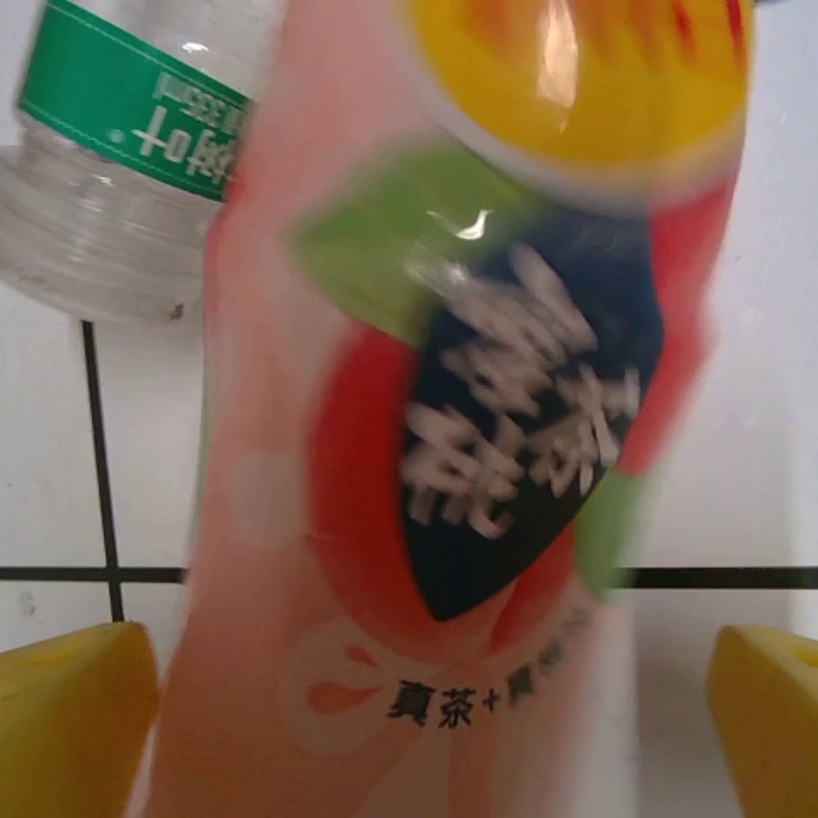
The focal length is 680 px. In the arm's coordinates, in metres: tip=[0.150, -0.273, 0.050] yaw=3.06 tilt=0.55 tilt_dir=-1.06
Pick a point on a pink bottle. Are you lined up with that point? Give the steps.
Pink bottle: pixel (466, 239)
Where the gripper would land: (500, 582)
Gap right in the picture ≈ 0.011 m (as if seen from straight overhead; perspective puts the point's pixel left of the landing spot)
Gap up in the picture ≈ 0.052 m
Picture right, in the arm's axes = (cos(yaw), sin(yaw)) = (cos(3.06), sin(3.06)) = (-0.997, 0.082)
Picture up, in the arm's axes = (-sin(yaw), cos(yaw)) = (-0.082, -0.997)
Move = gap right × picture right + gap up × picture up = 0.011 × (-0.997, 0.082) + 0.052 × (-0.082, -0.997) = (-0.015, -0.051) m
Goal = tip + move = (0.150, -0.273) + (-0.015, -0.051) = (0.135, -0.324) m
Distance to move = √((-0.015)² + (-0.051)²) = 0.053 m
Lined up (within 0.02 m)? 0.053 ≥ 0.02, so no
